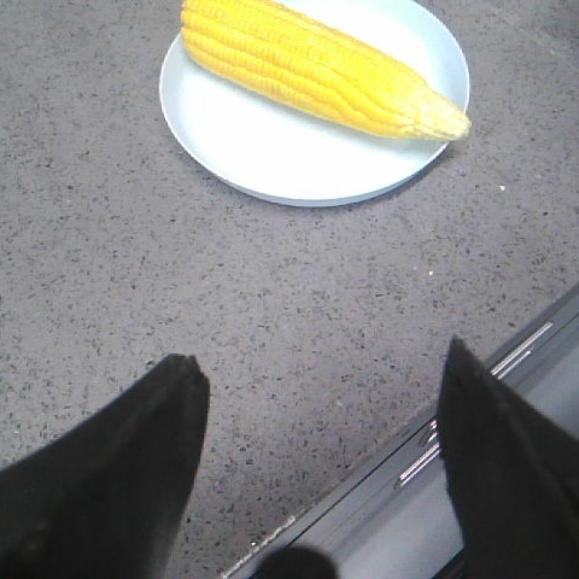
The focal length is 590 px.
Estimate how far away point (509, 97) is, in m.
0.374
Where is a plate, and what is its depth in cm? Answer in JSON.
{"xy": [282, 156], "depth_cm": 34.5}
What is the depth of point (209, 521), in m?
0.252
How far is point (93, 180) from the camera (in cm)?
34.1
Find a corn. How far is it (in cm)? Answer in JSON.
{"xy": [262, 45], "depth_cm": 33.3}
